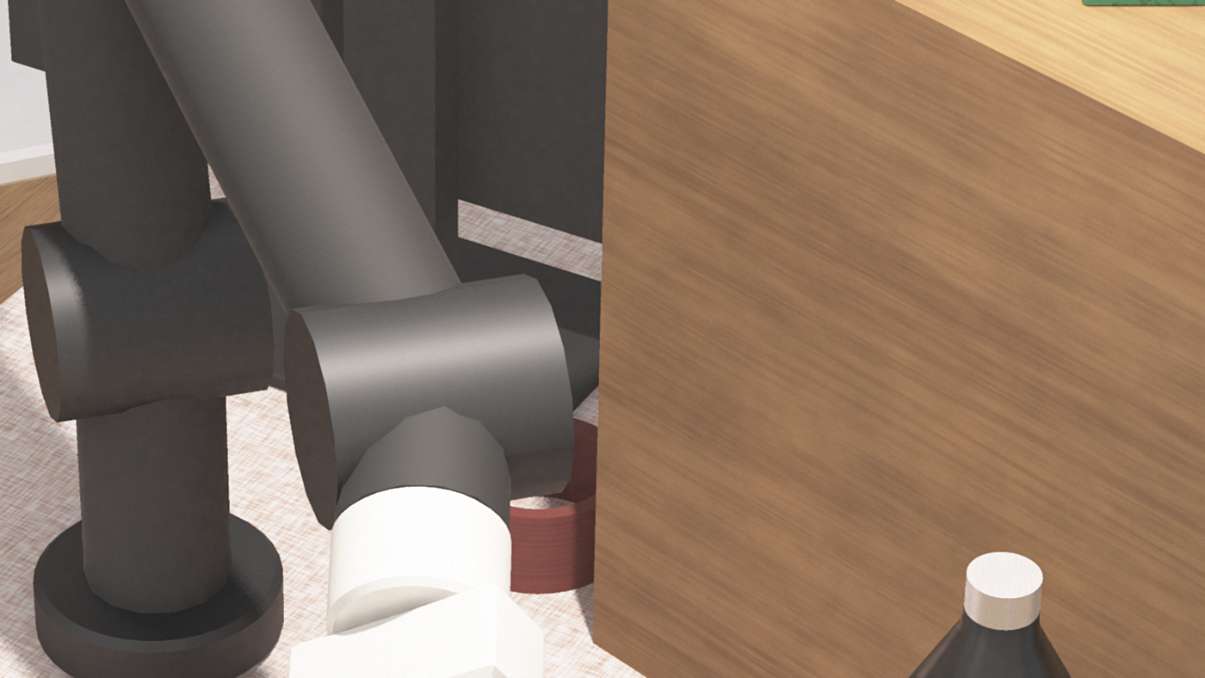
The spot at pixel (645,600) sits 2.17 m from the camera.
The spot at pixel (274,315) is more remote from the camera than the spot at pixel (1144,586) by 0.53 m.
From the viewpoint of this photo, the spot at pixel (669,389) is 2.09 m away.
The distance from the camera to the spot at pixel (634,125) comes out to 2.03 m.
